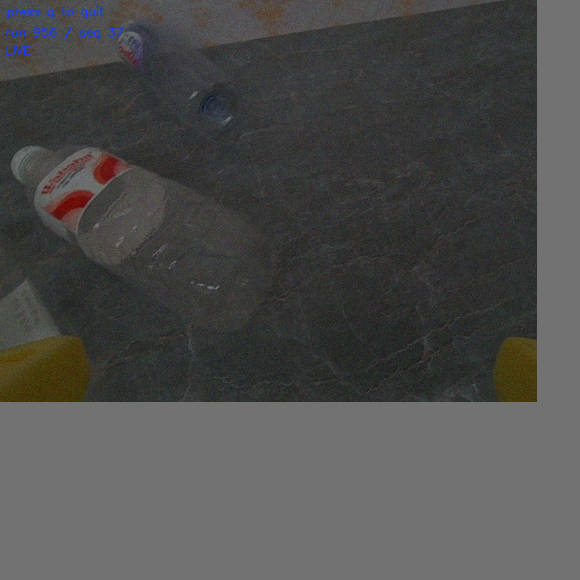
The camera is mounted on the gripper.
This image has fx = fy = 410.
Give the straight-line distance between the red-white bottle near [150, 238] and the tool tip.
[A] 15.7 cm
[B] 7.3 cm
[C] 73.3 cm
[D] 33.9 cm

A

